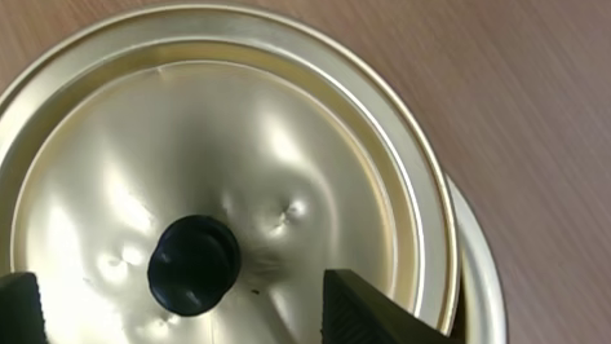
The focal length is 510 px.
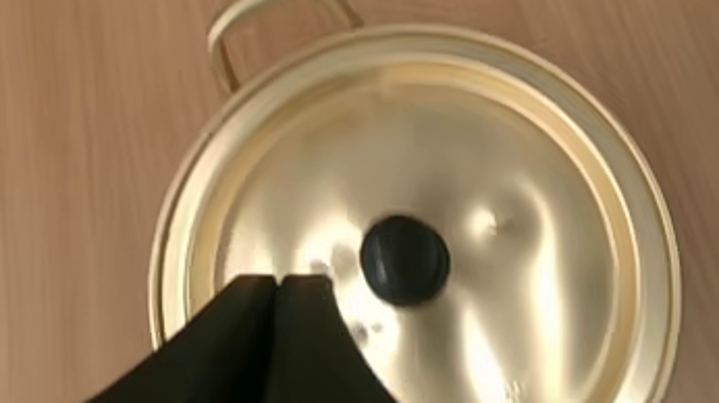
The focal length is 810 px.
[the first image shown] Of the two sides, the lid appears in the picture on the left.
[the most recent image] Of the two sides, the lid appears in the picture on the right.
